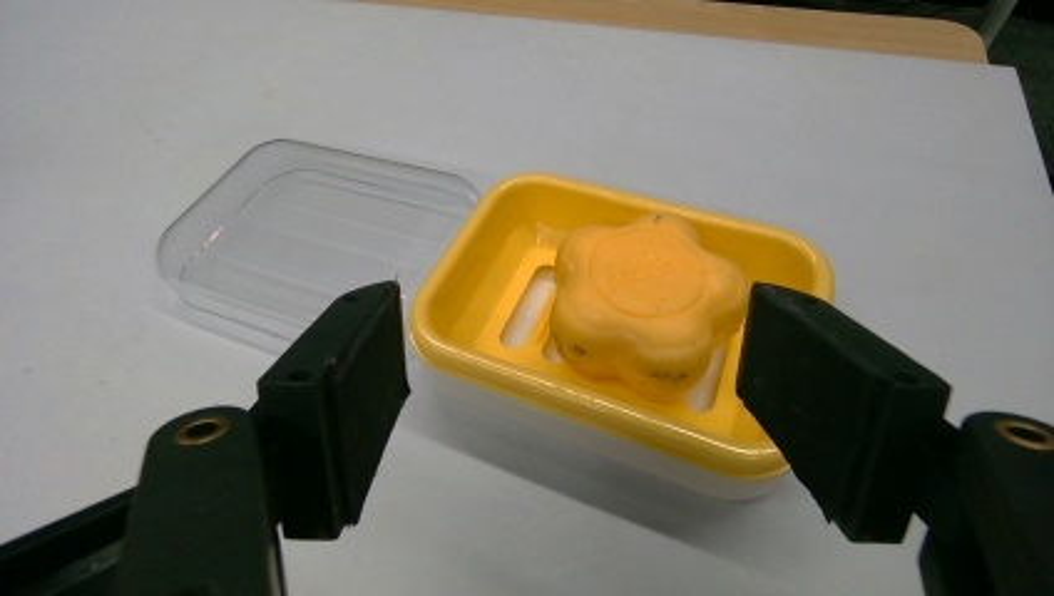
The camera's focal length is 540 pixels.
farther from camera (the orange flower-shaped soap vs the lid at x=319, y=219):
the lid
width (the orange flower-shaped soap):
5.9cm
